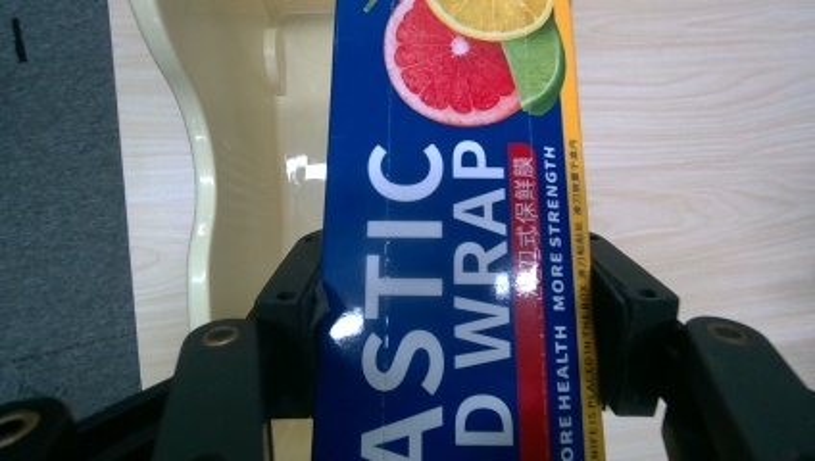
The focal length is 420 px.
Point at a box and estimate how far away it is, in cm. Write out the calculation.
Location: (460, 360)
Edges: (325, 230), (587, 230)
Span in pixels = 587 − 325 = 262 px
True span ≈ 5.3 cm
Distance from the camera = focal length × true span / span in pixels = 420 × 5.3 / 262 = 8.5 cm
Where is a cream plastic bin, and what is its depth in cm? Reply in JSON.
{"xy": [241, 50], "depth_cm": 26.1}
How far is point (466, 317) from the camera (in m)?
0.080
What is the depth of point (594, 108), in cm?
38.0
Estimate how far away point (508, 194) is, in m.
0.085
